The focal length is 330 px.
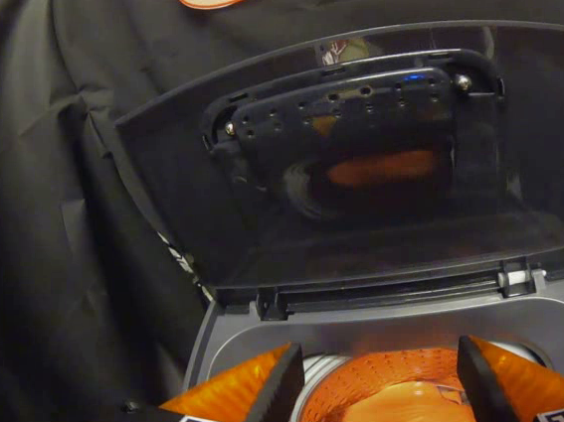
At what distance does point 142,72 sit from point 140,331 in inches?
28.94

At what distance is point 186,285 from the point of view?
0.928 m

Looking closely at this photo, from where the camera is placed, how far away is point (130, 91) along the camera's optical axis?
0.649 m

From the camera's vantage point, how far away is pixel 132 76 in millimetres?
633

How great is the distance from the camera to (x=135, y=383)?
0.659 metres

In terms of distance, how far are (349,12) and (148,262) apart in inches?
31.57

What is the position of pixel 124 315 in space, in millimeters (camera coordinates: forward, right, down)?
(745, -433, 294)

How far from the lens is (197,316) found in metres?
0.968

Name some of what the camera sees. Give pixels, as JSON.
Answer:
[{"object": "lid hinge", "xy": [518, 278]}, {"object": "drum", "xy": [349, 385]}]

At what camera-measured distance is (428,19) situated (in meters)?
0.405

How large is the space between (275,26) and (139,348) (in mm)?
907

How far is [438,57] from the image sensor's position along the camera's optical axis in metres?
0.143

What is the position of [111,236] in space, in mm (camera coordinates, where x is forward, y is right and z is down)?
(741, -437, 67)

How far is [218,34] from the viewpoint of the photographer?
1.769 feet

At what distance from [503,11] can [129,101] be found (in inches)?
30.34
